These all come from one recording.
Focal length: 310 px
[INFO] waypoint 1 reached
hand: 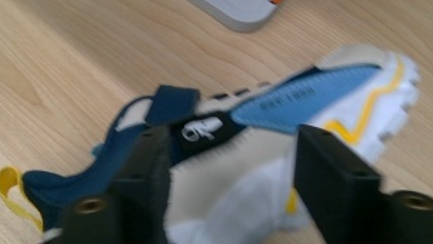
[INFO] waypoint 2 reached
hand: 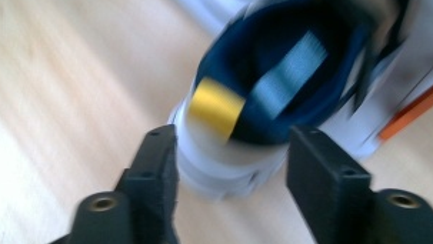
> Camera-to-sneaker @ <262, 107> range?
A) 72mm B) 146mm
B)
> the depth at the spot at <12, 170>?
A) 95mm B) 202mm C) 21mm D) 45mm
B)
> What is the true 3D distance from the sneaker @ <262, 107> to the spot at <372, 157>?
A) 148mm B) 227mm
A)
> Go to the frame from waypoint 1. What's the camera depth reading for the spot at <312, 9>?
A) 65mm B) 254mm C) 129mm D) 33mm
B)
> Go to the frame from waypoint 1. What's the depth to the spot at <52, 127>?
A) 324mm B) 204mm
B)
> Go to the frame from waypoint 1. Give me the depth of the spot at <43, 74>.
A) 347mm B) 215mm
B)
